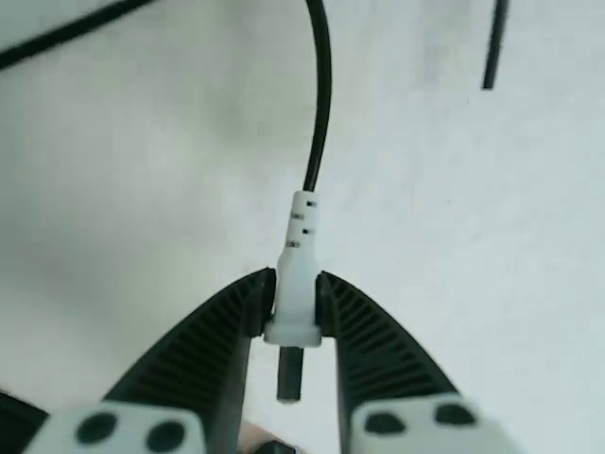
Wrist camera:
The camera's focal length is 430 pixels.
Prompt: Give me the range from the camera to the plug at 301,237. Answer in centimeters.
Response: 12.2 centimeters

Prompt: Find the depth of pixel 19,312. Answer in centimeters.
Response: 18.7 centimeters

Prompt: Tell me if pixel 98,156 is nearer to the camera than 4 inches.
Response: No

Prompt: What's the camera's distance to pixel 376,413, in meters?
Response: 0.077 meters

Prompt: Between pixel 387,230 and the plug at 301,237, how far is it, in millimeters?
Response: 56 millimeters

